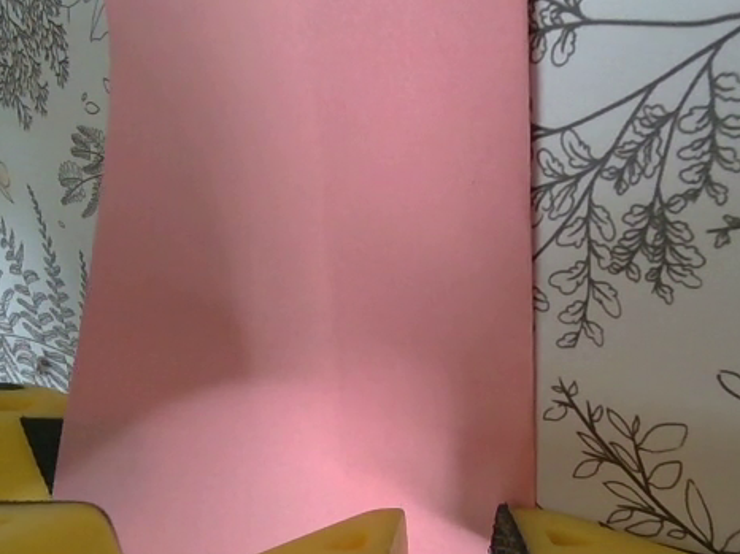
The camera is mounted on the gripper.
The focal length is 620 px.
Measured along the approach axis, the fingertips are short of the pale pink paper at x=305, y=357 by 24 mm.
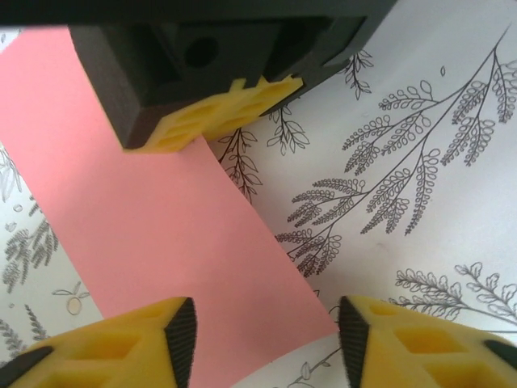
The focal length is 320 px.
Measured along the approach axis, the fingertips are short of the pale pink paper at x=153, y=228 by 41 mm.
